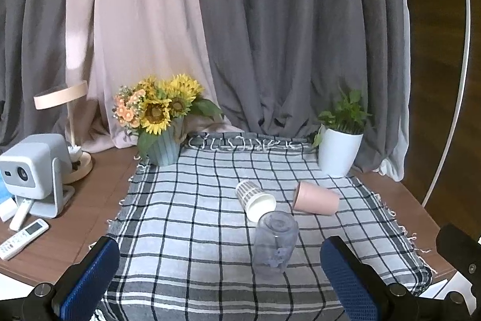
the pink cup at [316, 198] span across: 68 millimeters
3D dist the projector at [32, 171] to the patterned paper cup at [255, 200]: 511 millimeters
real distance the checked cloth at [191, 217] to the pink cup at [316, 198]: 298 millimeters
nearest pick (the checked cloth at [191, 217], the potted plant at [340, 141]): The checked cloth
